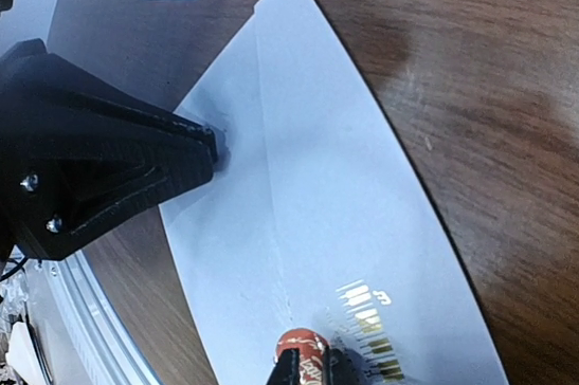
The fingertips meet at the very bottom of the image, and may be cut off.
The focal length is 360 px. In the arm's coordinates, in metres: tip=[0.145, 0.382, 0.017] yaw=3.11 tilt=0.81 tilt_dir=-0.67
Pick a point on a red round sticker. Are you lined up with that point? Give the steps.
Red round sticker: pixel (302, 340)
Going straight down, the gripper lands at: (315, 364)
Offset right in the picture ≈ -0.006 m
Offset up in the picture ≈ 0.006 m
Picture right, in the arm's axes = (cos(yaw), sin(yaw)) = (cos(3.11), sin(3.11)) = (-1.000, 0.032)
Picture up, in the arm's axes = (-sin(yaw), cos(yaw)) = (-0.032, -1.000)
Move = offset right × picture right + offset up × picture up = -0.006 × (-1.000, 0.032) + 0.006 × (-0.032, -1.000) = (0.006, -0.006) m
Goal = tip + move = (0.145, 0.382) + (0.006, -0.006) = (0.151, 0.376) m
Distance to move = √(0.006² + (-0.006)²) = 0.008 m
Lined up (within 0.02 m)? 0.008 < 0.02, so yes
